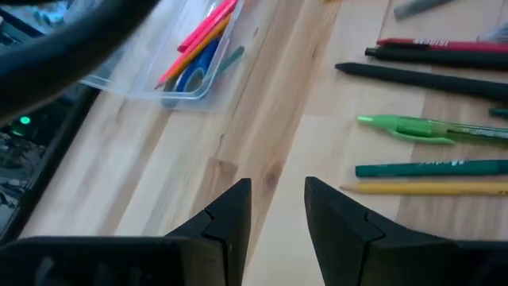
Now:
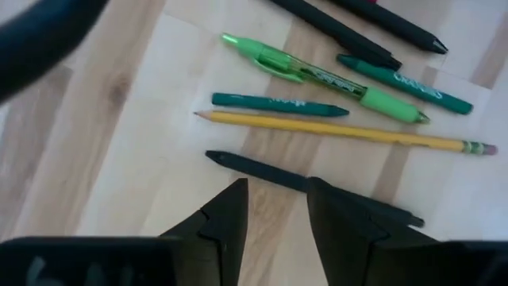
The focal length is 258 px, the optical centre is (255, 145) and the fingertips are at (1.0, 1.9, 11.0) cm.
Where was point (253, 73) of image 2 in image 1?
[394, 144]
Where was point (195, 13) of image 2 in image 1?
[331, 108]
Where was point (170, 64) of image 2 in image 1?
[313, 149]
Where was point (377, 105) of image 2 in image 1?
out of view
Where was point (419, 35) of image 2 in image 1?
out of view
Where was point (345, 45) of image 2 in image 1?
[499, 98]
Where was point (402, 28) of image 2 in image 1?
out of view
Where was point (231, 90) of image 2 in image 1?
[374, 162]
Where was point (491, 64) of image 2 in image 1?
out of view
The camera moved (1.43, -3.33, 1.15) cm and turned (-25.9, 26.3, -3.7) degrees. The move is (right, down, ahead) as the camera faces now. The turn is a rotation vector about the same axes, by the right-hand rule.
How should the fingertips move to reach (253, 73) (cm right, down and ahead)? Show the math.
Match in image 1: (394, 144)
Lens distortion: small
With the camera's turn undone = (394, 144) rotated by (25.9, -26.3, 3.7) degrees = (272, 30)
Parallax in y = 30 − 73 = -43 px
Pixels from centre = 30 − 145 = -115 px
Depth = (focal length × move down − pixels from centre × move ahead) ÷ parallax = (258 × (-3.33) − (-115) × 1.15) ÷ (-43) = (-859.14 − (-132.25)) ÷ (-43) = -726.89 ÷ (-43) = 16.9 cm
Right of the camera = (x − centre x) × depth ÷ focal length = (253 − 255) × 16.9 ÷ 258 = -0.1 cm
Down from the camera = (y − centre y) × depth ÷ focal length = (73 − 145) × 16.9 ÷ 258 = -4.7 cm
Offset = (right, down, depth) − fingertips = (-0.1, -4.7, 16.9) − (1.0, 1.9, 11.0) = (-1.1, -6.6, 5.9) cm
Would the fingertips close on that exact spot? no
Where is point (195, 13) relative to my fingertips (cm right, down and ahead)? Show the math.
Match in image 1: (331, 108)
Lens distortion: small
With the camera's turn undone = (331, 108) rotated by (25.9, -26.3, 3.7) degrees = (218, -26)
Parallax in y = -26 − 13 = -39 px
Pixels from centre = -26 − 145 = -171 px
Depth = (focal length × move down − pixels from centre × move ahead) ÷ parallax = (258 × (-3.33) − (-171) × 1.15) ÷ (-39) = (-859.14 − (-196.65)) ÷ (-39) = -662.49 ÷ (-39) = 17.0 cm
Right of the camera = (x − centre x) × depth ÷ focal length = (195 − 255) × 17.0 ÷ 258 = -4.0 cm
Down from the camera = (y − centre y) × depth ÷ focal length = (13 − 145) × 17.0 ÷ 258 = -8.7 cm
Offset = (right, down, depth) − fingertips = (-4.0, -8.7, 17.0) − (1.0, 1.9, 11.0) = (-5.0, -10.6, 6.0) cm
Would the fingertips close on that exact spot? no
